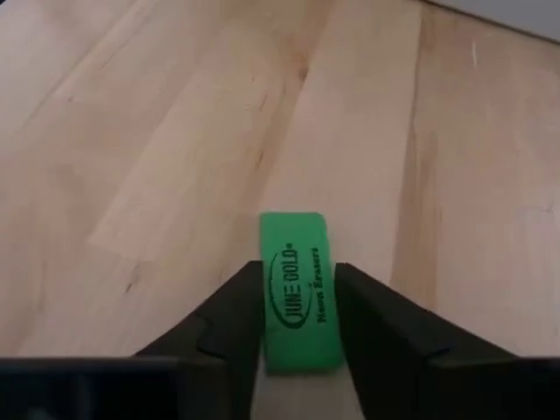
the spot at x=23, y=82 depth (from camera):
13cm
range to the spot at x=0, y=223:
10cm
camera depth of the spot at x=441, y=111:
14cm
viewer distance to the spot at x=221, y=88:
14cm
